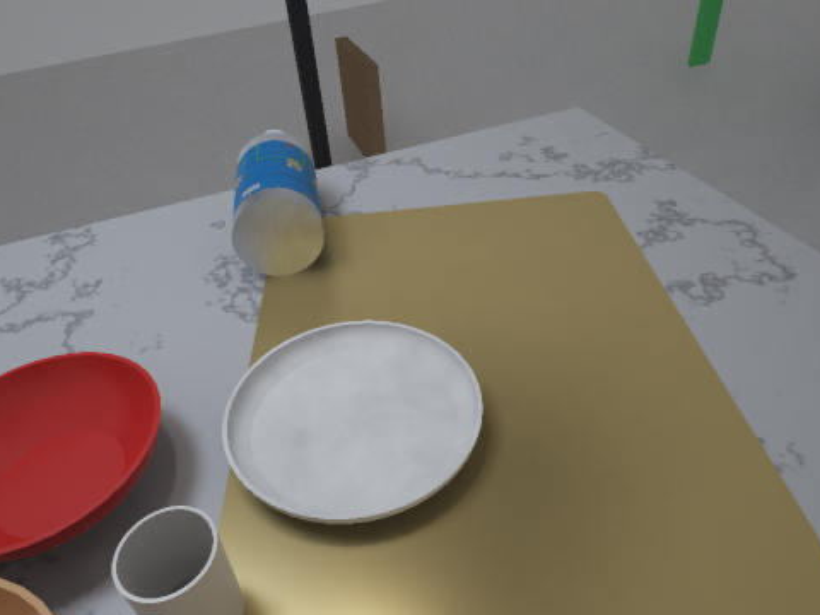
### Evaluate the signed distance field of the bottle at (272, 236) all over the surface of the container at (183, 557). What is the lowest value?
around 0.23 m

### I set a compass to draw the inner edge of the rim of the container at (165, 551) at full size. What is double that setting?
around 0.04 m

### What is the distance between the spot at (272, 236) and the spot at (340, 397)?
around 0.14 m

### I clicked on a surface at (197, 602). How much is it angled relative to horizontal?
around 89 degrees

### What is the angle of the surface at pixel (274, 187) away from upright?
around 84 degrees

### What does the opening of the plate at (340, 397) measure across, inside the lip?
around 0.14 m

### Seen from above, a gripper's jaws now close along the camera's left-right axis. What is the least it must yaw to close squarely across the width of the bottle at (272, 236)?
around 7 degrees

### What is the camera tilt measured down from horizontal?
around 39 degrees

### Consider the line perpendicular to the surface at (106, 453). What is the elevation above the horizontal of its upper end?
around 89 degrees

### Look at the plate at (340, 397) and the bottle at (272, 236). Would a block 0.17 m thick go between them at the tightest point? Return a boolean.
false

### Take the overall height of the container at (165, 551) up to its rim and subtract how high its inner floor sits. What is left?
around 0.05 m

